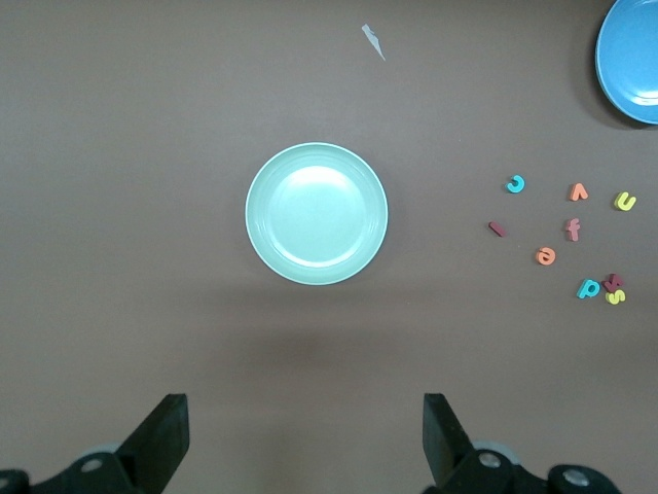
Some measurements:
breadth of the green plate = 20 centimeters
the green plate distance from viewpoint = 57 centimeters
